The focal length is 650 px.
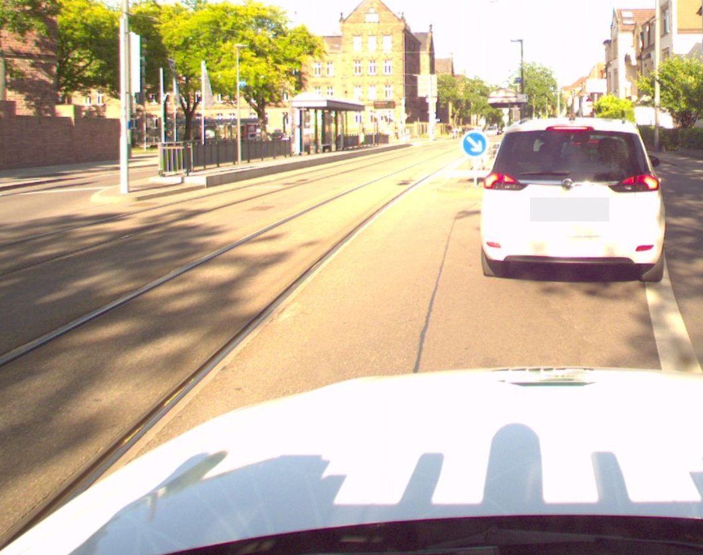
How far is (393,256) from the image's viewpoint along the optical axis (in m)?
7.98

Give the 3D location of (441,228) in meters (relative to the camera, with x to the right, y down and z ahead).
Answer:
(1.38, -0.67, 9.84)

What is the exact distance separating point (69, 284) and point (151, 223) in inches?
187

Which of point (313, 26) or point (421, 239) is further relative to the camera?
point (313, 26)

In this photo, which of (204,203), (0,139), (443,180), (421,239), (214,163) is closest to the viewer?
(421,239)

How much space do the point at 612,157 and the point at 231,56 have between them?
52.7 m

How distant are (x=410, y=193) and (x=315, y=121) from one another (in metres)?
22.2

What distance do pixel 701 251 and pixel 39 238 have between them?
9723 millimetres

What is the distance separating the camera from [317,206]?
13.9 meters

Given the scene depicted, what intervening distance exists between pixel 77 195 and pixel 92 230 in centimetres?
630

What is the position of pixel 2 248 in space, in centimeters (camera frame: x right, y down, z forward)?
(-459, -54, 1075)

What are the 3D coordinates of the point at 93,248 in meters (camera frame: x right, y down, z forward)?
(-3.31, -0.50, 10.20)

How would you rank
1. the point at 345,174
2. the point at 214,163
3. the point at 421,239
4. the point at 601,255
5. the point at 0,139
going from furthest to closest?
the point at 0,139, the point at 214,163, the point at 345,174, the point at 421,239, the point at 601,255

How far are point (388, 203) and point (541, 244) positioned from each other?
812 cm

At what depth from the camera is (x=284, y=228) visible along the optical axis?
35.5 ft

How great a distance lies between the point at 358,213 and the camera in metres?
12.2

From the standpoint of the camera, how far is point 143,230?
11.9 m

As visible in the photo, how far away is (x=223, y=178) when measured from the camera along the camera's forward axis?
20350mm

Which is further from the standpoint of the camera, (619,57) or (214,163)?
(619,57)

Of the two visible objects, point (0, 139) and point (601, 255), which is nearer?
point (601, 255)

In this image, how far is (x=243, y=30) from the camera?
55759mm

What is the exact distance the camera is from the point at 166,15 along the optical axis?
5791cm

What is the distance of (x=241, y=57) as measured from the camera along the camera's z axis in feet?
178
